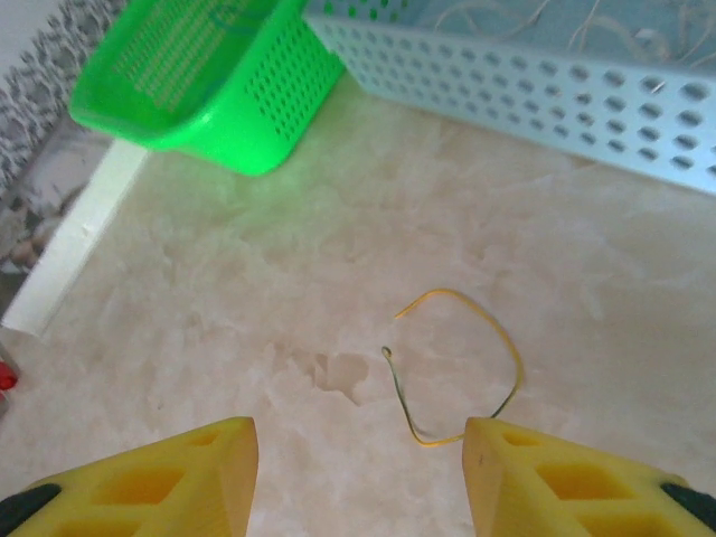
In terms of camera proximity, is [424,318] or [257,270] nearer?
[424,318]

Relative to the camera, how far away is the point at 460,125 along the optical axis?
30.2cm

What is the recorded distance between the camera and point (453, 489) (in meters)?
0.212

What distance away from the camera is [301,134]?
1.218ft

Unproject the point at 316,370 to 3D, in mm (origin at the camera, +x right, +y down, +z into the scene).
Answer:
(-27, 61, 277)

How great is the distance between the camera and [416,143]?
1.033 ft

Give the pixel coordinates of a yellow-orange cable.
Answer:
(517, 364)

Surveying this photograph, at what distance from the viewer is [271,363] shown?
11.67 inches

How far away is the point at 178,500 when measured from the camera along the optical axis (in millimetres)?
60

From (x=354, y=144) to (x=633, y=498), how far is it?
12.48 inches

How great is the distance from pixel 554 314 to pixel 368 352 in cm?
10.6

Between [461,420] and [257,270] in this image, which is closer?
[461,420]

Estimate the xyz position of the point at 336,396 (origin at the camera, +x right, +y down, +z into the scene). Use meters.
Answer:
(-0.013, 0.074, 0.263)

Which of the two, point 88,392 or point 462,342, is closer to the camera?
point 462,342

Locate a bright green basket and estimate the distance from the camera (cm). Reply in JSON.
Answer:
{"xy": [190, 67], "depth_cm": 48.4}

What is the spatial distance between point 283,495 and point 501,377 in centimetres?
14.1

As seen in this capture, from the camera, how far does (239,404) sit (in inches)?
11.59

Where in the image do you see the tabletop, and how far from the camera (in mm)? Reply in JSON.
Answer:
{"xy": [224, 291], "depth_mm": 347}

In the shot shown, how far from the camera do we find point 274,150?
356mm

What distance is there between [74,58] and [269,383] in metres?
0.589
